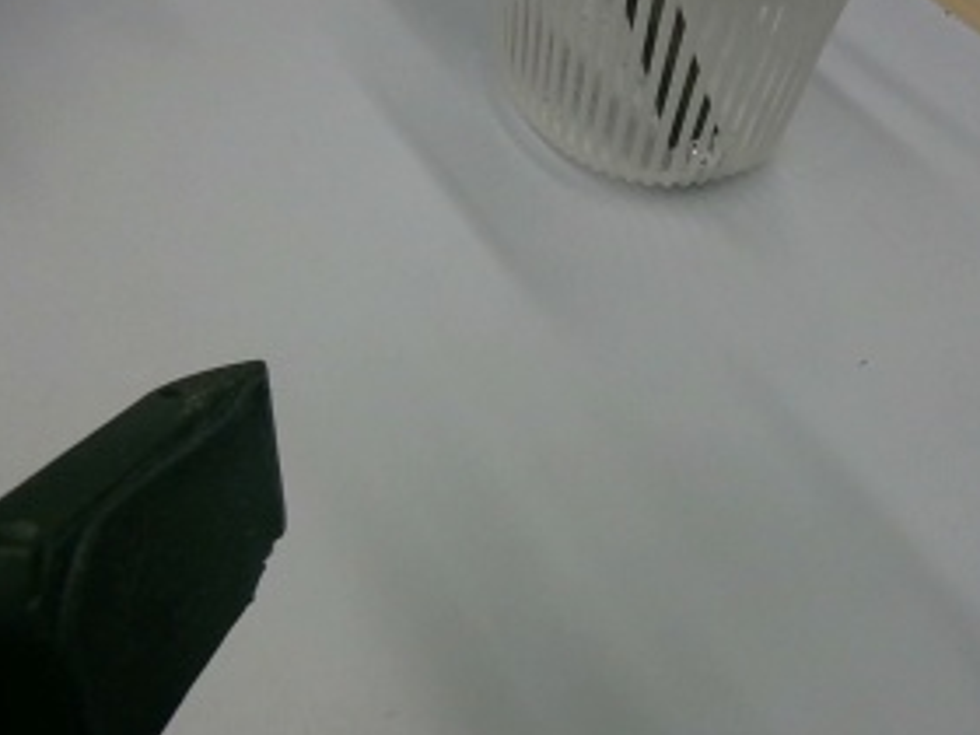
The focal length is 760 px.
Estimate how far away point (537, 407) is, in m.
0.228
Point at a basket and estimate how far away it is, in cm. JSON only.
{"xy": [663, 19], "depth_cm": 21.7}
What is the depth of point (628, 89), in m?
0.243
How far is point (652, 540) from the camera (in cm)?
20.9
